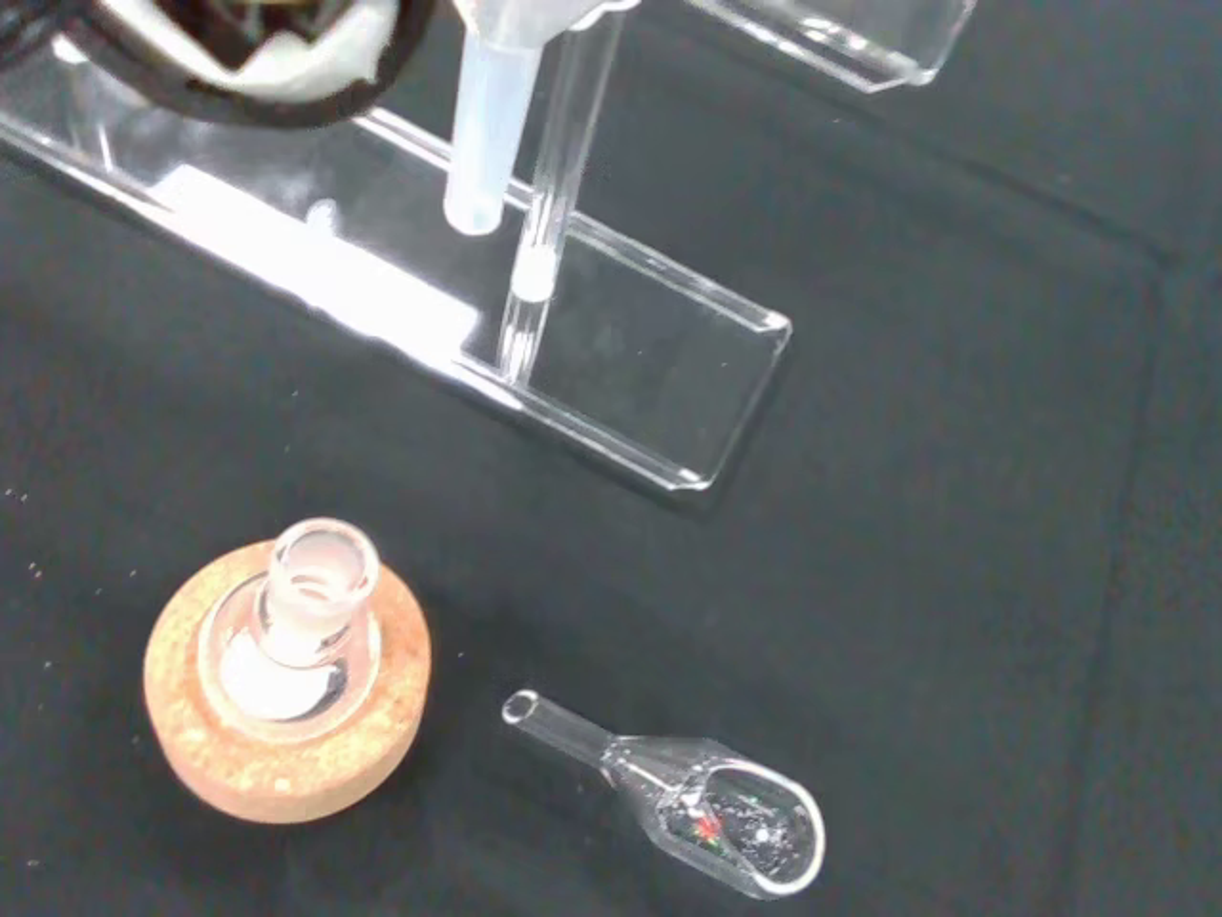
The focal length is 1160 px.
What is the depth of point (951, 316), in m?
0.517
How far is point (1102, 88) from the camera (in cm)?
63.6
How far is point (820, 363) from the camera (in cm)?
48.4
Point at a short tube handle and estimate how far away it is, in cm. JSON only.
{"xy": [562, 726], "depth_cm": 37.7}
